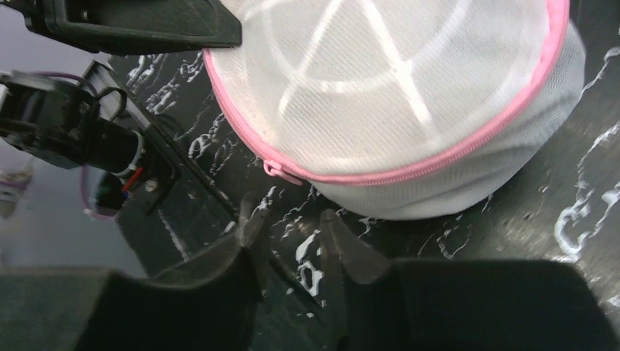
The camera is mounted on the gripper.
Input: Checking: how far is the bag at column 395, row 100 from my camera right now?
A. 0.24 m
B. 0.12 m
C. 0.03 m
D. 0.06 m
Output: B
Input: how much do we shift the wrist sideways to center the fingers on the bag
A. 0.04 m to the left
B. 0.04 m to the right
Output: B
